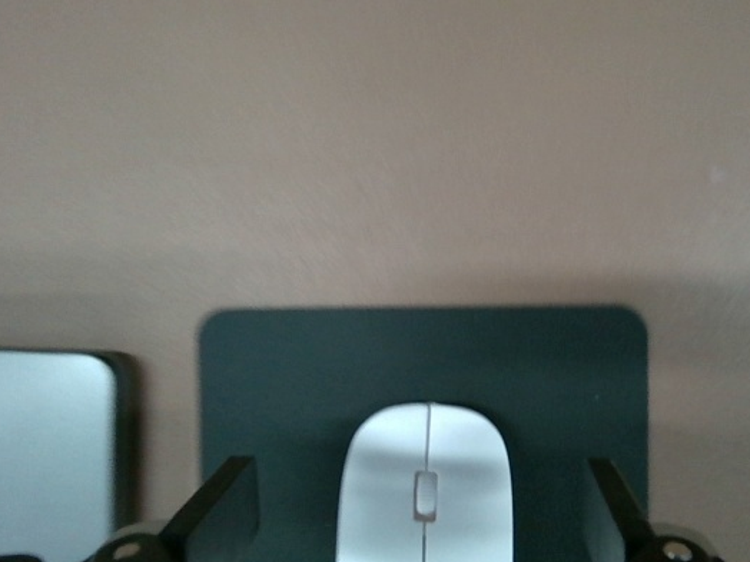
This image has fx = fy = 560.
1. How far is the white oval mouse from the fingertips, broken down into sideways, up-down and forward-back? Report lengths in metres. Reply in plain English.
Head 0.001 meters right, 0.017 meters down and 0.016 meters forward.
